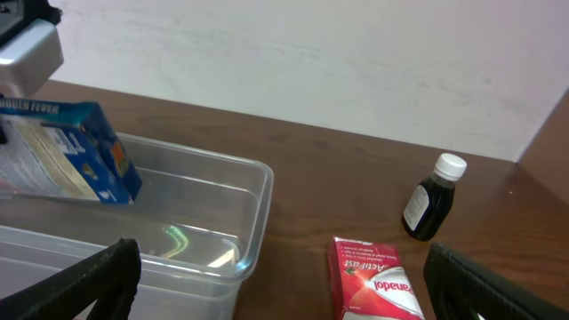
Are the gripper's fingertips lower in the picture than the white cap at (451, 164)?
Yes.
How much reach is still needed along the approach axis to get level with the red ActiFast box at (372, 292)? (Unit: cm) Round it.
11 centimetres along the approach axis.
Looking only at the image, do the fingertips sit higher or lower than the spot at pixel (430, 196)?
The fingertips are lower in the image.
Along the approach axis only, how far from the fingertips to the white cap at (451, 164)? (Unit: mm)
I'd say 224 millimetres.
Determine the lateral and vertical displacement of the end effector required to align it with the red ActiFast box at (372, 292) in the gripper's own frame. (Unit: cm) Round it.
The gripper should go 8 centimetres right and 14 centimetres down.
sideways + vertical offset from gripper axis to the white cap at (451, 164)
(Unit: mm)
To line the gripper up with the white cap at (451, 164) in its own frame, it should move 191 millimetres right and 71 millimetres down.
